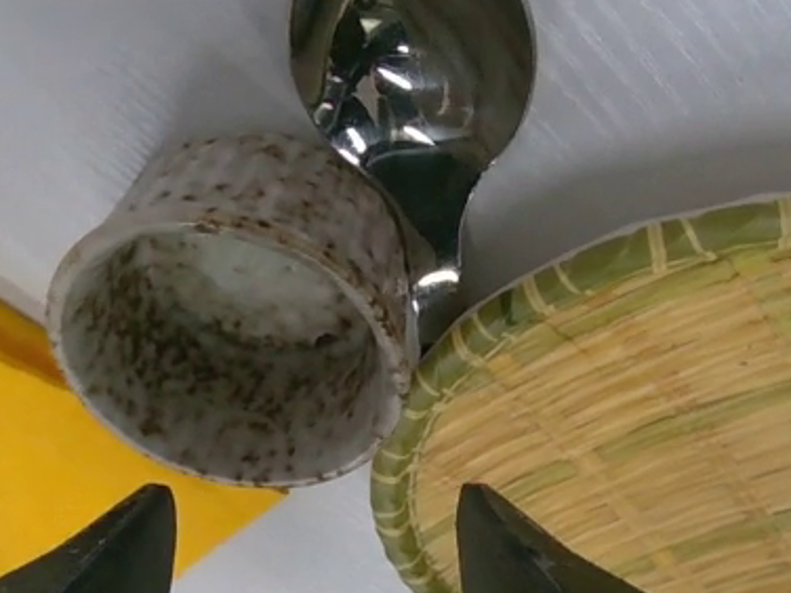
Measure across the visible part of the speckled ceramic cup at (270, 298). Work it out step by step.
True span ≈ 7.5 cm
Edges: (137, 443), (372, 188)
Apparent span = √((372 - 137)² + (443 - 188)²) = 347 px
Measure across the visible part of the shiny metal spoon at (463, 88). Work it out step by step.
True span ≈ 3.9 cm
Edges: (337, 149), (536, 53)
Apparent span = √((536 - 337)² + (149 - 53)²) = 221 px
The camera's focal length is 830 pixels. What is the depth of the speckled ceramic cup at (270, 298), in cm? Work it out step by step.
Distance from the camera = focal length · true span / apparent span = 830 · 7.5 / 347 = 17.9 cm
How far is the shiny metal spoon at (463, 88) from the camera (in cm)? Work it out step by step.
Distance from the camera = focal length · true span / apparent span = 830 · 3.9 / 221 = 14.6 cm
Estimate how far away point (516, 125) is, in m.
0.150
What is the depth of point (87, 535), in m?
0.115
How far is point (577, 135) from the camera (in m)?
0.154
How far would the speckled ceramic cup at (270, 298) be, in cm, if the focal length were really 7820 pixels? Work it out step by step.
Distance from the camera = focal length · true span / apparent span = 7820 · 7.5 / 347 = 169.0 cm
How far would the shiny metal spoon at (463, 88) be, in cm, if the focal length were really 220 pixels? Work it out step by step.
Distance from the camera = focal length · true span / apparent span = 220 · 3.9 / 221 = 3.9 cm
